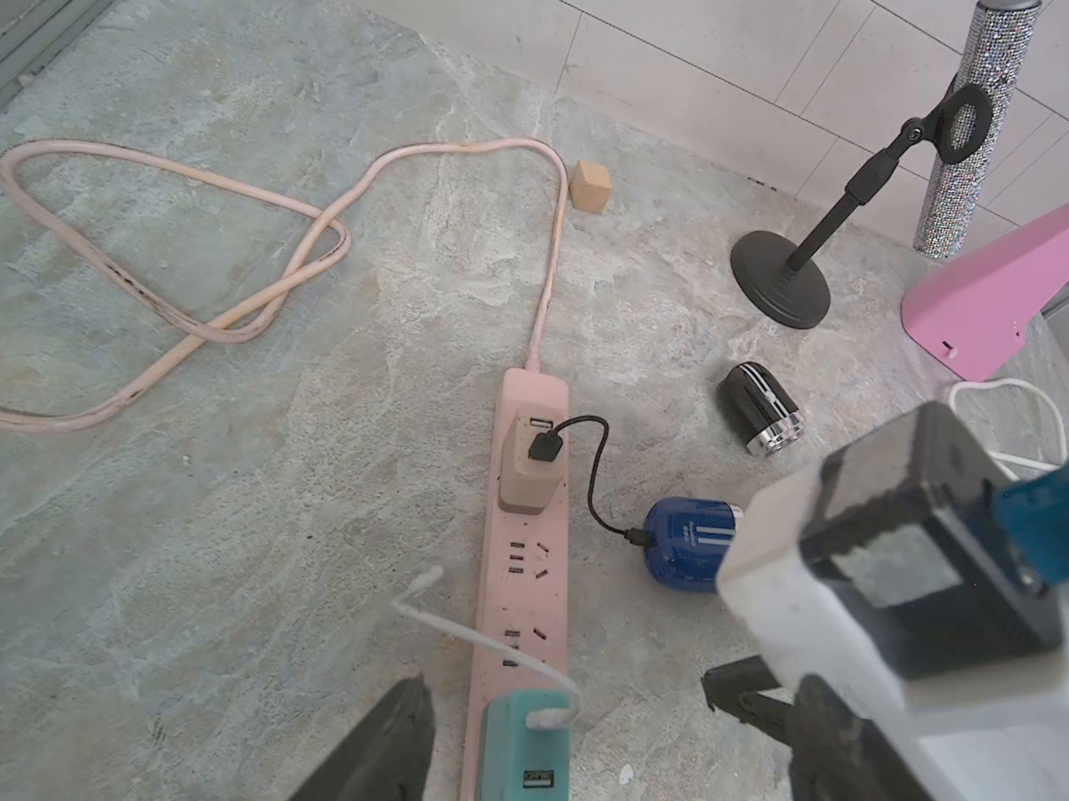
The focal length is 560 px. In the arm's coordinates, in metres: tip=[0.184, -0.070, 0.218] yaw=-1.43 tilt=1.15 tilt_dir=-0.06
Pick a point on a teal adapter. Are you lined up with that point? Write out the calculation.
Teal adapter: at (524, 759)
Where the gripper would land, going straight down: (422, 772)
Error right in the picture ≈ 0.033 m
Error up in the picture ≈ 0.002 m
Picture right, in the arm's axes = (cos(yaw), sin(yaw)) = (cos(-1.43), sin(-1.43)) = (0.140, -0.990)
Picture up, in the arm's axes = (-sin(yaw), cos(yaw)) = (0.990, 0.140)
Move = error right · picture right + error up · picture up = 0.033 · (0.140, -0.990) + 0.002 · (0.990, 0.140) = (0.007, -0.032) m
Goal = tip + move = (0.184, -0.070) + (0.007, -0.032) = (0.191, -0.102) m
Distance to move = √(0.007² + (-0.032)²) = 0.033 m
Lined up (within 0.02 m)? 0.033 ≥ 0.02, so no
